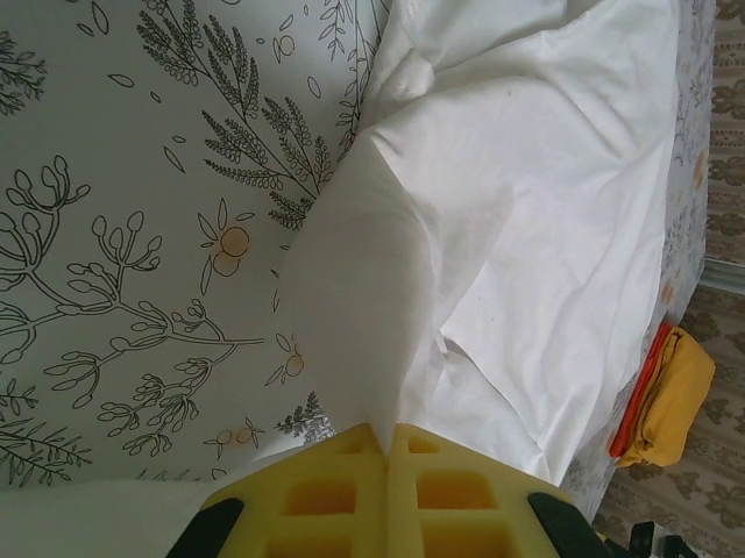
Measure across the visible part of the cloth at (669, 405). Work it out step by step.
Real span ≈ 19.8 cm
Edge pixels: (647, 460), (696, 342)
Apparent span = √((696 - 647)² + (460 - 342)²) = 128 px
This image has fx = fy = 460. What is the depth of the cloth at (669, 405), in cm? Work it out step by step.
Depth = focal length · real span / apparent span = 460 · 19.8 / 128 = 71.2 cm
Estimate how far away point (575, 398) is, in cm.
41.6
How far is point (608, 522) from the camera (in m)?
0.776
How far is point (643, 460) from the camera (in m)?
0.734
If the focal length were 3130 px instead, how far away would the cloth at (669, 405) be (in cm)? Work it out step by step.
Depth = focal length · real span / apparent span = 3130 · 19.8 / 128 = 484.2 cm
